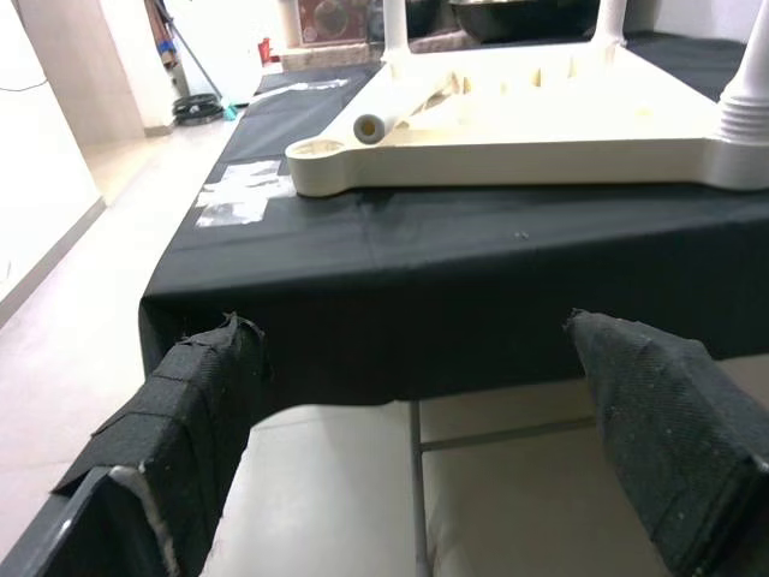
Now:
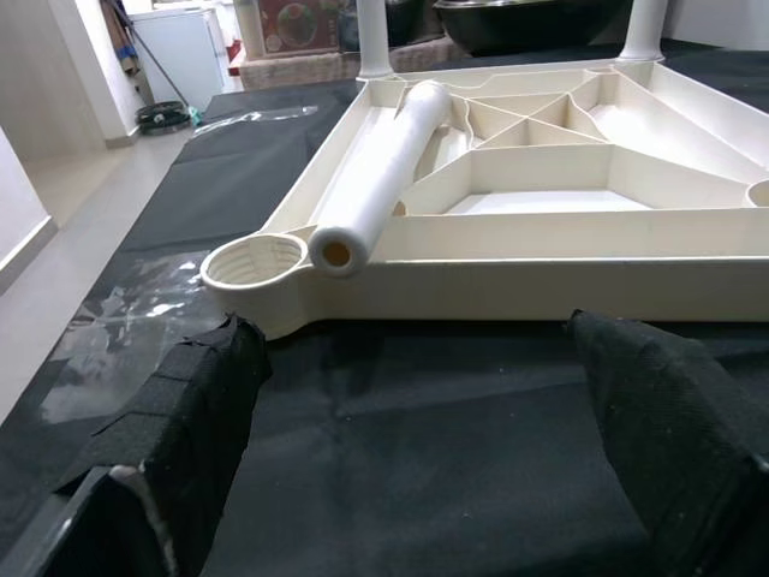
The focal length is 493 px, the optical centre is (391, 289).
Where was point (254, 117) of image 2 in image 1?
[300, 86]
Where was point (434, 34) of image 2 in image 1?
[450, 27]
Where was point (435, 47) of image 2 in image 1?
[451, 39]
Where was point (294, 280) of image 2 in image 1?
[341, 157]
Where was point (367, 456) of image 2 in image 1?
[383, 232]
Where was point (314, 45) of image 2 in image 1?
[345, 36]
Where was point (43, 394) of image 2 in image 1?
[193, 220]
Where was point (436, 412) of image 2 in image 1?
[422, 218]
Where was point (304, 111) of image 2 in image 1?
[339, 82]
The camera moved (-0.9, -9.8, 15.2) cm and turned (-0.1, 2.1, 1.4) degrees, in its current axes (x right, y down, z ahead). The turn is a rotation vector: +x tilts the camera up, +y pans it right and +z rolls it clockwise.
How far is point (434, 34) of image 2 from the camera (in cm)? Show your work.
In image 1: (450, 27)
Lens distortion: small
Without the rotation = (450, 27) rotated by (0.1, -2.1, -1.4) degrees = (425, 26)
Parallax in x = 425 - 434 = -9 px, too small to triangulate
Depth ≈ 113.1 cm
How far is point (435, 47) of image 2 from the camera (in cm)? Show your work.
In image 1: (451, 39)
Lens distortion: small
Without the rotation = (451, 39) rotated by (0.1, -2.1, -1.4) degrees = (427, 38)
Parallax in y = 38 - 47 = -9 px, too small to triangulate
Depth ≈ 107.6 cm
